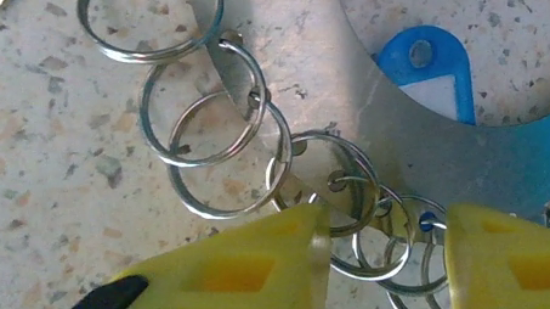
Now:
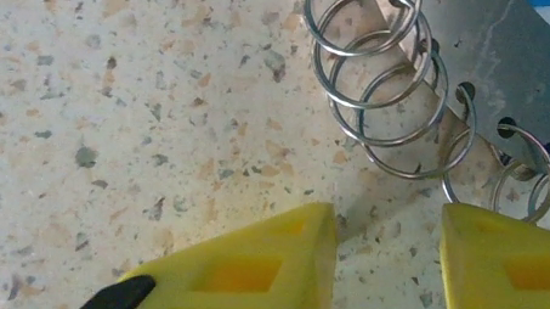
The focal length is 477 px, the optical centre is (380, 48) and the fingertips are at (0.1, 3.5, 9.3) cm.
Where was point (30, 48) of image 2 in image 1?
out of view
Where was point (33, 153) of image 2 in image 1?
out of view
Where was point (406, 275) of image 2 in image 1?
out of view
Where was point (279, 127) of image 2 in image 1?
[119, 234]
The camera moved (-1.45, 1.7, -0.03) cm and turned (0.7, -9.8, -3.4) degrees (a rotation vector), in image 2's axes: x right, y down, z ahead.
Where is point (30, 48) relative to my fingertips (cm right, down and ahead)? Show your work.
Match in image 1: out of view, so can't triangulate
Depth by eye ≈ 8.0 cm
Right of the camera = (x - centre x) * depth / focal length = (30 - 380) * 8.0 / 477 = -5.9 cm
Down from the camera = (y - centre y) * depth / focal length = (48 - 48) * 8.0 / 477 = 0.0 cm
From the fingertips = (right, down, depth) - fingertips = (-5.9, 0.0, 8.0) - (0.1, 3.5, 9.3) = (-6.0, -3.5, -1.3) cm
Is that point where the fingertips would close? no
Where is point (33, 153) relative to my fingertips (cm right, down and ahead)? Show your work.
Match in image 1: out of view, so can't triangulate
Depth by eye ≈ 8.1 cm
Right of the camera = (x - centre x) * depth / focal length = (33 - 380) * 8.1 / 477 = -5.9 cm
Down from the camera = (y - centre y) * depth / focal length = (153 - 48) * 8.1 / 477 = 1.8 cm
From the fingertips = (right, down, depth) - fingertips = (-5.9, 1.8, 8.1) - (0.1, 3.5, 9.3) = (-6.0, -1.7, -1.2) cm
Is that point where the fingertips would close? no
